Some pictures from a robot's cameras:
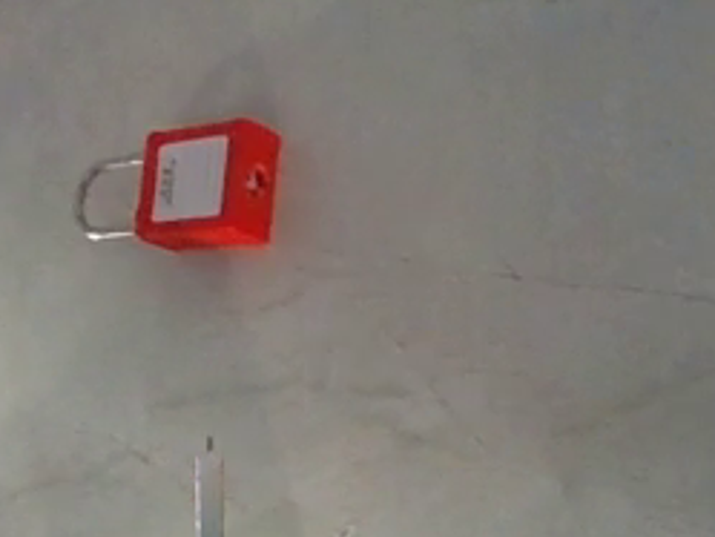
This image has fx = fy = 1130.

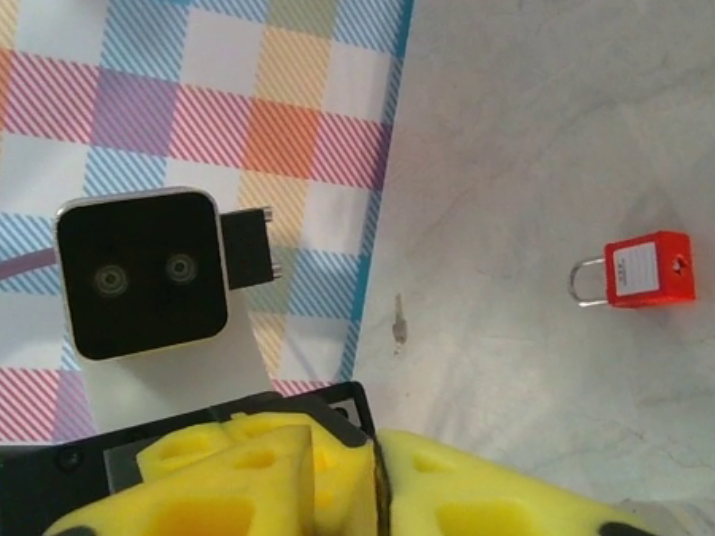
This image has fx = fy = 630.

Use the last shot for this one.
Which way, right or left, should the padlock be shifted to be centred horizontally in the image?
left
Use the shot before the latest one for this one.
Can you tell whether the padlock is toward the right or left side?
left
